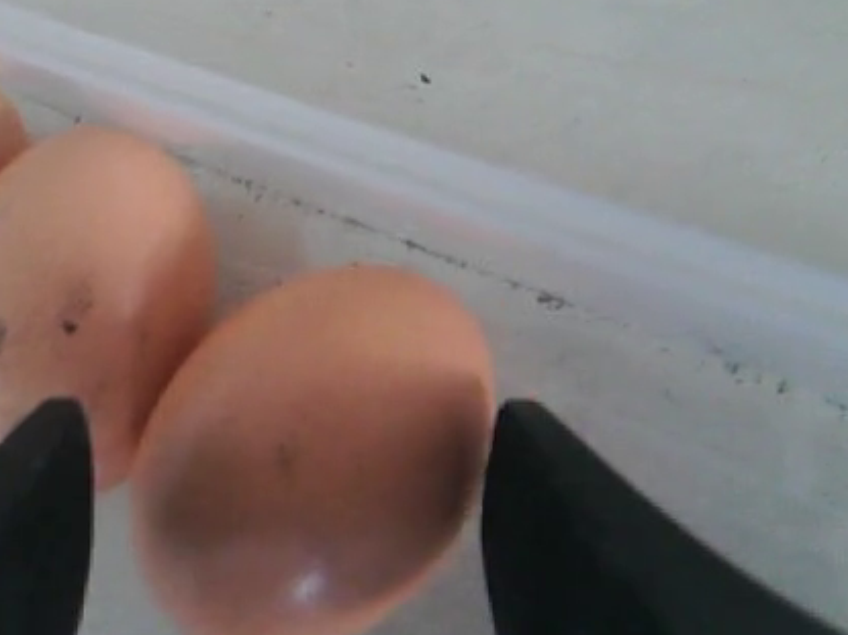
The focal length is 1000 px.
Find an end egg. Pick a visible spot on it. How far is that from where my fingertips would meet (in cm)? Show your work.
Where the fingertips would meet: pixel (291, 470), depth ~ 12.0 cm
End egg: pixel (311, 460), depth ~ 11.4 cm
Forward = object depth - fingertip depth = 11.4 - 12.0 = -0.6 cm
Right of the fingertips ~ 0.2 cm
Down from the fingertips ~ -0.3 cm
Straight-line distance = sqrt(forward**2 + right**2 + down**2) = sqrt((-0.6)**2 + 0.2**2 + (-0.3)**2) = 0.7 cm
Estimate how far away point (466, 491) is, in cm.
11.9
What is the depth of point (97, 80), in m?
0.192
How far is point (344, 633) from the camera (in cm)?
11.6
